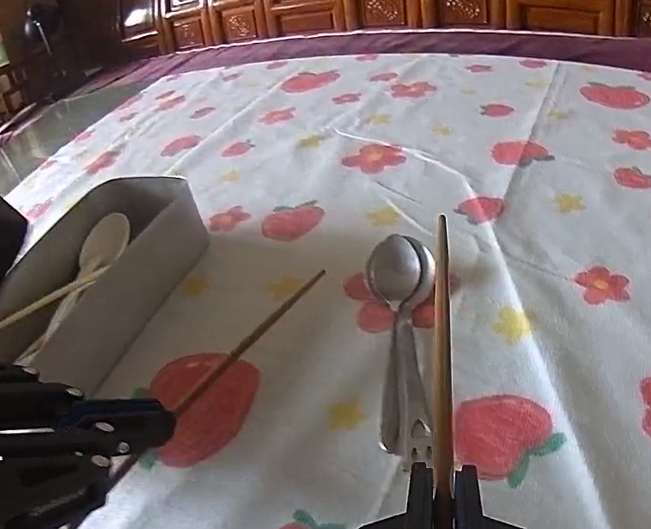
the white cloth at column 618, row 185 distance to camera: 14.4 inches.
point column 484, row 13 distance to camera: 46.7 inches.
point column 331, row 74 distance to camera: 27.1 inches.
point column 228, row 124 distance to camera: 24.5 inches.
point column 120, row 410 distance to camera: 8.8 inches.
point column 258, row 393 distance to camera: 11.1 inches.
